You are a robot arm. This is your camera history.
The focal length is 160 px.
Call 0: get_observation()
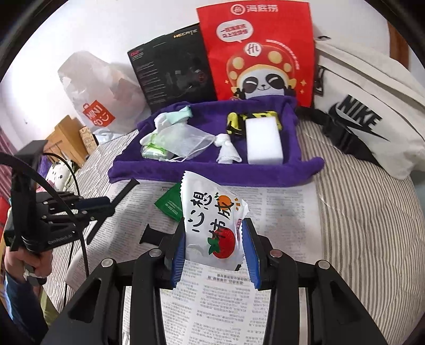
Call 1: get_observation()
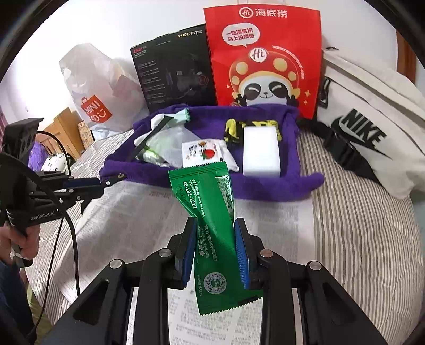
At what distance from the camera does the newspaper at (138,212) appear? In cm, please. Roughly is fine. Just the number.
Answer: 22
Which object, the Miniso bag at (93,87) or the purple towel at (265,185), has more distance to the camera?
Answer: Miniso bag
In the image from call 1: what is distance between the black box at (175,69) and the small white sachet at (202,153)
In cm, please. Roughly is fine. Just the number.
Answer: 24
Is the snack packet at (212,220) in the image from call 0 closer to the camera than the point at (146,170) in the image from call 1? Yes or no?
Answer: Yes
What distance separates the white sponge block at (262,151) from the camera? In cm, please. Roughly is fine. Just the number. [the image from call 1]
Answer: 21
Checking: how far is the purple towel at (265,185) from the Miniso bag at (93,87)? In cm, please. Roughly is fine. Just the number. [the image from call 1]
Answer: 45
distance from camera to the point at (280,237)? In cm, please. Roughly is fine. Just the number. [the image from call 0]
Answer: 17
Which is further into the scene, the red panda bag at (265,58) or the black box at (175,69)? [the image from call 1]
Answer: black box
